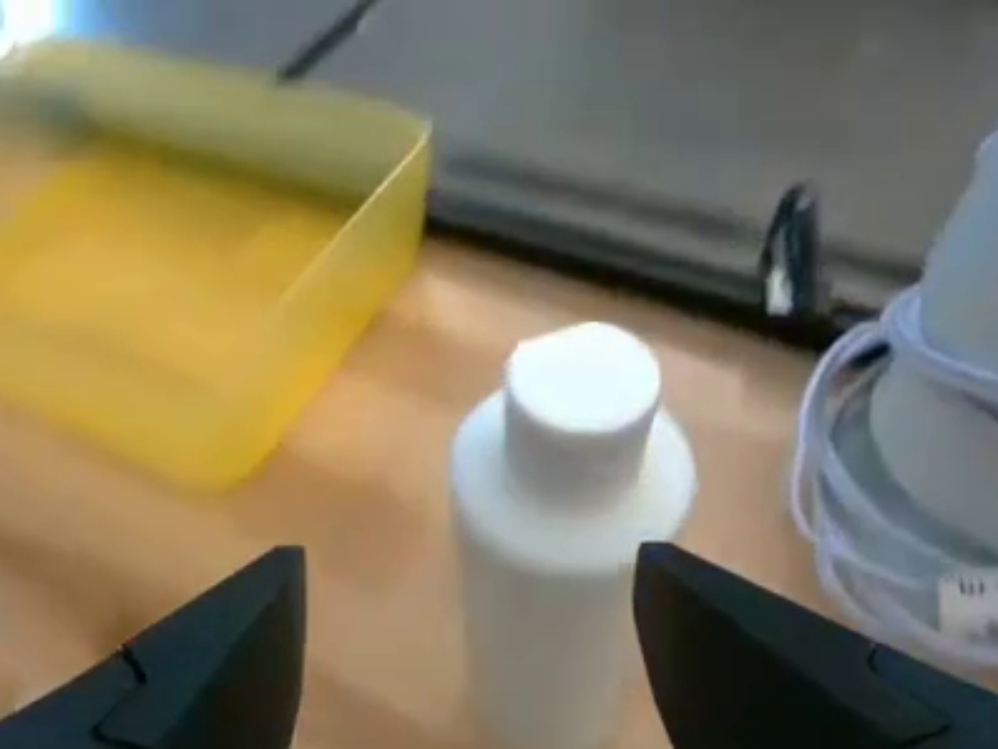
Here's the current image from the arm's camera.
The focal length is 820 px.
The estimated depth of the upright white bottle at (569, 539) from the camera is 15.2 centimetres.
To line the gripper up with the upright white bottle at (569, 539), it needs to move 1.8 centimetres to the right.
